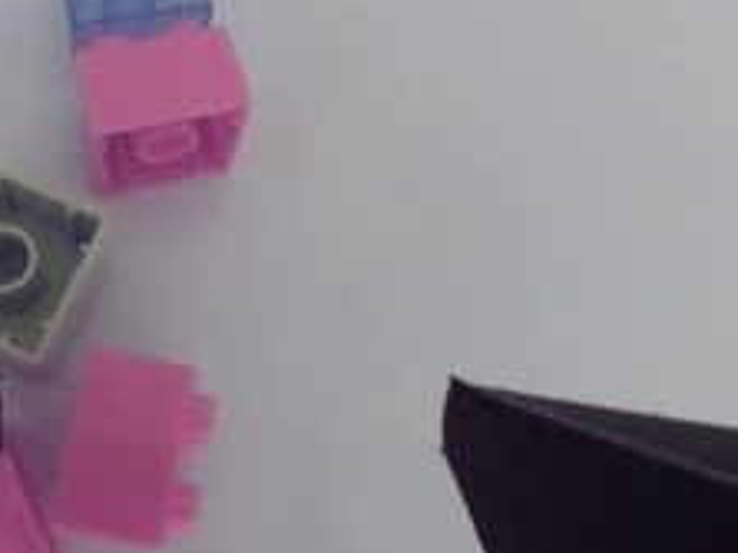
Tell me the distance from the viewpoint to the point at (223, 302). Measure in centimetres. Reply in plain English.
The z-distance from the camera to the point at (223, 302) is 15.8 cm.
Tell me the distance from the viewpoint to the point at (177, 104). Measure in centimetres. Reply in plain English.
The z-distance from the camera to the point at (177, 104) is 13.6 cm.
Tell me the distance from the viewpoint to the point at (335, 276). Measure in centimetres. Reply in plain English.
The z-distance from the camera to the point at (335, 276) is 16.8 cm.
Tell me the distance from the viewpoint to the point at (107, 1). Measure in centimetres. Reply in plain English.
The z-distance from the camera to the point at (107, 1) is 14.7 cm.
